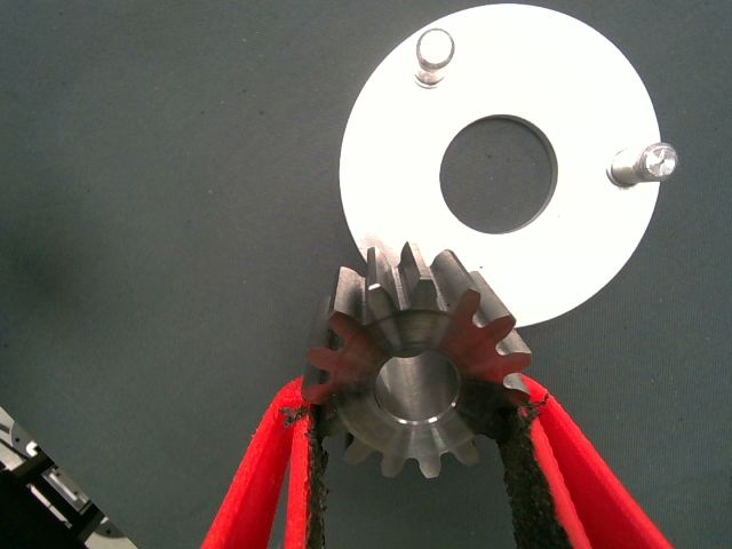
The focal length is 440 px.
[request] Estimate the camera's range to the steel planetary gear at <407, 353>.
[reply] Roughly 7.8cm from the viewpoint.
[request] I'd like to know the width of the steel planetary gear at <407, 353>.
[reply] Approximately 4.0cm.
